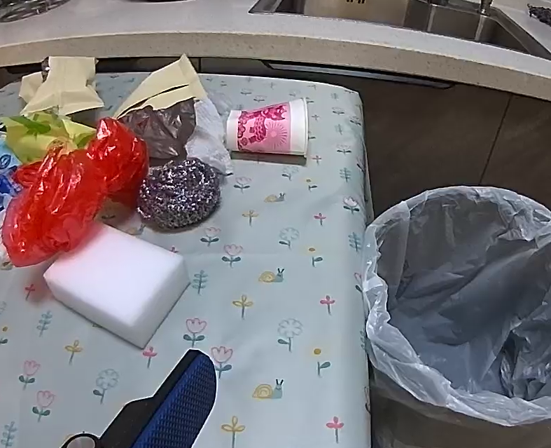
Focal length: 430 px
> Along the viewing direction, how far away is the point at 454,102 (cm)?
63.6
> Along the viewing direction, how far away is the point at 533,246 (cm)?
39.0
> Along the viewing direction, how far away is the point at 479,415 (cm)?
24.8
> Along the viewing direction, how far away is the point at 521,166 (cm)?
69.4
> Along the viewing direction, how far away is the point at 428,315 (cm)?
52.8
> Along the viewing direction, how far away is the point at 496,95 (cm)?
61.3
